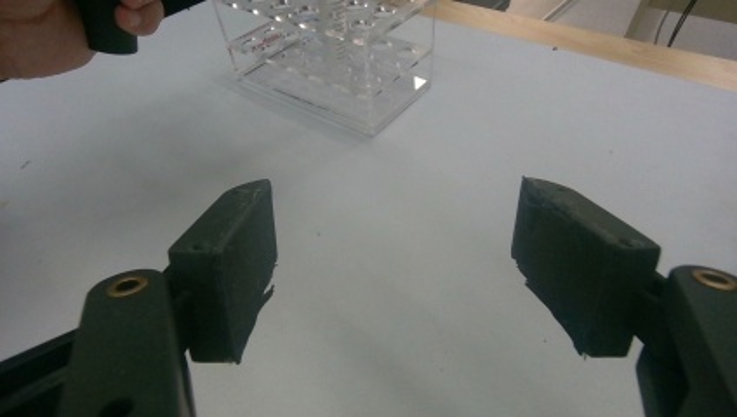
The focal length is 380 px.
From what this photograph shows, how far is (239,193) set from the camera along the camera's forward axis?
9.2cm

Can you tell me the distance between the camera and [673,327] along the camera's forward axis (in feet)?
0.203

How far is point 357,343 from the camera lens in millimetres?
175

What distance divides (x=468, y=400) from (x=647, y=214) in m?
0.152

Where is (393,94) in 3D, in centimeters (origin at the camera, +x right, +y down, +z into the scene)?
(2.0, -8.9, 29.5)

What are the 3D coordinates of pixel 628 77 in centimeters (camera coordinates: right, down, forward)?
(21.1, -10.6, 30.4)

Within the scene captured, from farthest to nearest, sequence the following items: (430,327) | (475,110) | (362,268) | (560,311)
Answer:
(475,110)
(362,268)
(430,327)
(560,311)

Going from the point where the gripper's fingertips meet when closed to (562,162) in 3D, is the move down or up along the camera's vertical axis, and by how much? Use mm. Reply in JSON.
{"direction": "up", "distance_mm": 36}

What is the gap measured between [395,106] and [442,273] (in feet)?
0.473

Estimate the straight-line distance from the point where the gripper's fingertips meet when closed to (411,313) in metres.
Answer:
0.084

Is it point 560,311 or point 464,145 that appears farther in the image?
point 464,145

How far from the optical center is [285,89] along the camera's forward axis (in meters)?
0.318

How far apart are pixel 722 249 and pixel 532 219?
0.585ft

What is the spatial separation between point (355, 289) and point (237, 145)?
0.494 ft

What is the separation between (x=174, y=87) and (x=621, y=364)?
376 mm

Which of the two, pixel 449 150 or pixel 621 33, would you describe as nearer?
pixel 449 150

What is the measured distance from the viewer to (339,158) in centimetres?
26.1

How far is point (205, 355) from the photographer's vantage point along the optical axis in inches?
2.89

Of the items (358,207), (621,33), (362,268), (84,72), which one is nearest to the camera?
(362,268)

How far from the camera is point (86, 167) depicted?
27.0 cm

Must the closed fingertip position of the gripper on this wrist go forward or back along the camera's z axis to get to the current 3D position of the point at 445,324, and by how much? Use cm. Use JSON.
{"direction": "forward", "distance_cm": 6.6}

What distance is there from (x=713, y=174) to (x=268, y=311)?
0.275 meters

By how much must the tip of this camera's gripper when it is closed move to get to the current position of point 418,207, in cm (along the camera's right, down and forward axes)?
(2.1, -0.7, 11.5)

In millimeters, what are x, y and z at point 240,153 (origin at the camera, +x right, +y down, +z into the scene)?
(-91, -39, 271)

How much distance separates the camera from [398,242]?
21.1 centimetres

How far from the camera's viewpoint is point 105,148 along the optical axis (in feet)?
0.928

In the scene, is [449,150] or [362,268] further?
[449,150]
